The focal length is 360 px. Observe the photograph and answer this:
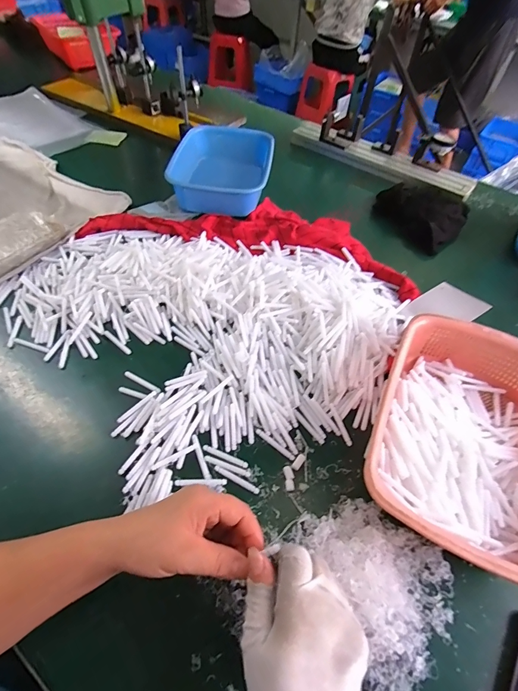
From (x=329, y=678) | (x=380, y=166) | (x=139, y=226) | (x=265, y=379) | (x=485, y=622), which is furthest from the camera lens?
(x=380, y=166)

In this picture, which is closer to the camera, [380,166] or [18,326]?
[18,326]

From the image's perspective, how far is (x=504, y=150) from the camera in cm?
211.3

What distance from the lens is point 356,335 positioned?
0.526 m

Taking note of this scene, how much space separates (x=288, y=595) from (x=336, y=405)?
9.96 inches

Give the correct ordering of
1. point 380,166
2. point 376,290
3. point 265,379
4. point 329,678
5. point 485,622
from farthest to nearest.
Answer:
point 380,166 > point 376,290 > point 265,379 > point 485,622 > point 329,678

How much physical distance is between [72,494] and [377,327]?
45.4 cm

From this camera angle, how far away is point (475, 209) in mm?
823

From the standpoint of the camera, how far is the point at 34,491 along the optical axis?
393 mm

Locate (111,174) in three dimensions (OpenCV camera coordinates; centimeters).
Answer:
(-42.3, -49.0, 101.8)

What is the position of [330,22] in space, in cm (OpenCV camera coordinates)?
(42.7, -193.3, 213.3)

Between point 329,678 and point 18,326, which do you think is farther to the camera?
point 18,326

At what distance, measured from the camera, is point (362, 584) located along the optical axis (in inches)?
13.20

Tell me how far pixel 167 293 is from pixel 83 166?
627mm

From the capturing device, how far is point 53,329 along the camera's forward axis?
52.7 cm

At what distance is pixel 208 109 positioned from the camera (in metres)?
1.093

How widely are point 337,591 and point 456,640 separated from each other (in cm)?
15.2

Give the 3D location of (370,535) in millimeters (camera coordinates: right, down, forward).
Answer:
(113, 194, 362)

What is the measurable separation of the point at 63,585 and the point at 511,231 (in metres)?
0.968

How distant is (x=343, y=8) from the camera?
2061 millimetres

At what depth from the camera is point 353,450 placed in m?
0.448

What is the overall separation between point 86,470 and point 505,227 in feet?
3.035

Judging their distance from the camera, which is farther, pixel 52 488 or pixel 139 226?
pixel 139 226
